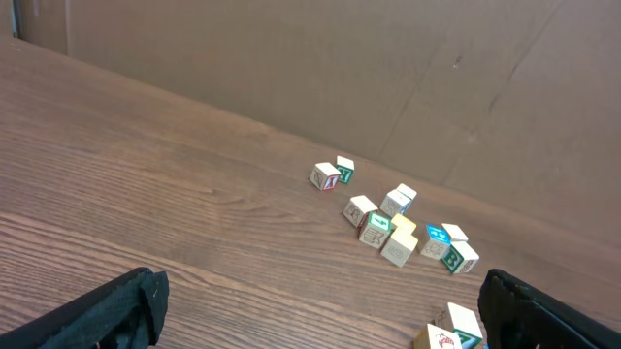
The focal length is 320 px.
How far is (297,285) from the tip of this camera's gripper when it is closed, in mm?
229

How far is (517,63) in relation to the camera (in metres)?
0.542

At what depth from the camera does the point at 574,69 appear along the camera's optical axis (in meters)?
0.539

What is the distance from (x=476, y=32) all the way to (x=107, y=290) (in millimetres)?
617

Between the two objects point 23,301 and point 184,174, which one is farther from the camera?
point 184,174

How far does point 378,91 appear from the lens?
587 millimetres

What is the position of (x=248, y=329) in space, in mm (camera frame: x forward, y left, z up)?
(256, 51, -126)

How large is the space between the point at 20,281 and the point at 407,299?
1.127ft

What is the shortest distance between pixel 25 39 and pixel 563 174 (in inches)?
43.76

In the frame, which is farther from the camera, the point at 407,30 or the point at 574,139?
the point at 574,139

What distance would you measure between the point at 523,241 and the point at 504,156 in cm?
16.8

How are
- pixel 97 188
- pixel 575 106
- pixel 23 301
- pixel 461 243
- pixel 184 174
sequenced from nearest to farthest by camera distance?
pixel 23 301 → pixel 97 188 → pixel 184 174 → pixel 461 243 → pixel 575 106

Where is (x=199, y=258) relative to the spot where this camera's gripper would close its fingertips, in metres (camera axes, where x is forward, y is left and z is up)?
(0.204, 0.106, -0.045)

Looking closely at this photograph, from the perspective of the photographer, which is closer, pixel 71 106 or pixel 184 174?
pixel 184 174

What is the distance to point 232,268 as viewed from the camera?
0.302 m

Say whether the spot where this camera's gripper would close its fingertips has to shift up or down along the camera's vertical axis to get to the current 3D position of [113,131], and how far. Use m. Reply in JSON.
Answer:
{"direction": "up", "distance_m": 0.094}

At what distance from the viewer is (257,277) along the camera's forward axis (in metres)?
0.302

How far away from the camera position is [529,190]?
2.146 feet

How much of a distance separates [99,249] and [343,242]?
0.834ft

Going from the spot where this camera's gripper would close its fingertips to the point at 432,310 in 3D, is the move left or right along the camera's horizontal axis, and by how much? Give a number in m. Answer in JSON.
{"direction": "right", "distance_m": 0.133}

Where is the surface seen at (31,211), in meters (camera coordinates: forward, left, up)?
(0.278, 0.250, -0.032)

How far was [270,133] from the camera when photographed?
59.0 cm

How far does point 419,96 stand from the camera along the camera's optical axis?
0.583m

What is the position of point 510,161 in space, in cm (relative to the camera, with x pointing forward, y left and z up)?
(62.8, -40.0, 2.8)

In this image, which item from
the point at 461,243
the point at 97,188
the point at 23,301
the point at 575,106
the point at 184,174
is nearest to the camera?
the point at 23,301

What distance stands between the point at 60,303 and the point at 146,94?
41.8cm

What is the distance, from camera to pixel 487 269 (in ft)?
1.481
